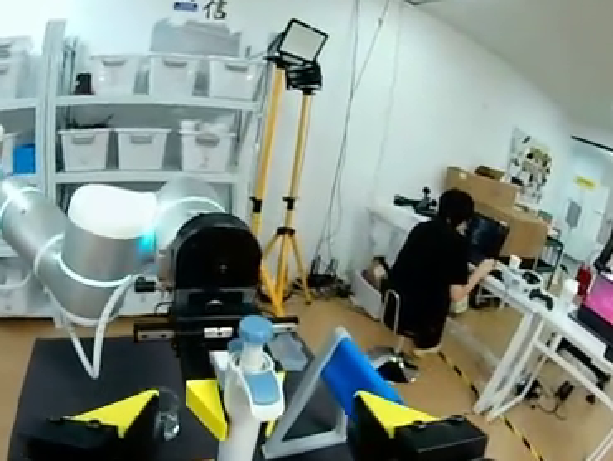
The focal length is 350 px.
> Is point (408, 128) more in the foreground than the pipette at (244, 415)?
No.
> Find the distance between point (468, 67) and the camera.
Approximately 305 centimeters.
> Taking depth into account, what's the distance between the pipette at (244, 415) and point (47, 297)?
Approximately 227 centimeters.
> How far do you reckon point (201, 116) is from point (468, 67)?
Approximately 271 centimeters.
> Say the depth of point (482, 221).
Approximately 206 centimeters.
> Distance from camera to point (333, 206) minus distance to point (47, 297): what is it?
Approximately 112 centimeters.
> Can you see whether point (492, 314) or point (201, 116) is farther from the camera?
Point (492, 314).
